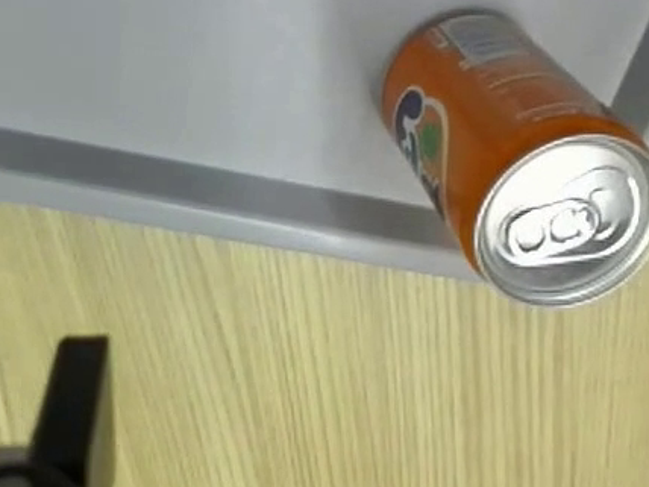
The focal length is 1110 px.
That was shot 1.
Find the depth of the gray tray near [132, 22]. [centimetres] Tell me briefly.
The camera is 36.5 cm from the gray tray near [132, 22].
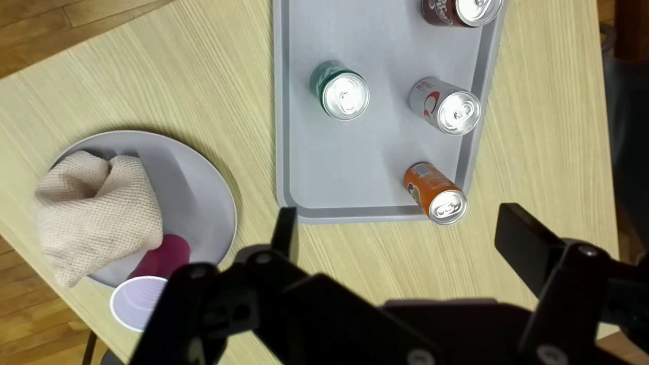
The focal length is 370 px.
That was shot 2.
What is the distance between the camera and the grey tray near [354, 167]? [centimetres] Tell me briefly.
Roughly 56.5 cm.
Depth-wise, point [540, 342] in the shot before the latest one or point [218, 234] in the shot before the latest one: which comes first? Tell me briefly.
Pretty sure it's point [218, 234] in the shot before the latest one.
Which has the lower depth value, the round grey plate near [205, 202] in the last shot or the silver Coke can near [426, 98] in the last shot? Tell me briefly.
It's the silver Coke can.
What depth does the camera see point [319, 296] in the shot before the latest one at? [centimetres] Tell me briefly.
Roughly 43.7 cm from the viewpoint.
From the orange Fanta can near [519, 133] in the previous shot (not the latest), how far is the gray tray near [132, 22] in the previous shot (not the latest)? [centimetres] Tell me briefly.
Close to 13.7 cm.
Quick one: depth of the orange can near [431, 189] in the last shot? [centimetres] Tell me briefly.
Around 50.1 cm.
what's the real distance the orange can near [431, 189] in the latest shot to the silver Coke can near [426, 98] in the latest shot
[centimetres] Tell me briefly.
Approximately 12.1 cm.
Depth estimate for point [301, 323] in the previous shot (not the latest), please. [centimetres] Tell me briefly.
It's 44.2 cm away.
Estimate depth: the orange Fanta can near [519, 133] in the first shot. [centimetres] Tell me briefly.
Roughly 30.7 cm from the viewpoint.
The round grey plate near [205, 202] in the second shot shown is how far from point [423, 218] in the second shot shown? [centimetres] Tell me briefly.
Roughly 34.2 cm in a straight line.
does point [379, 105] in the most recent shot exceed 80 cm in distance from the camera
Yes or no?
No
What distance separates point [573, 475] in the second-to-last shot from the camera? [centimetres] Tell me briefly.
Around 51.2 cm.
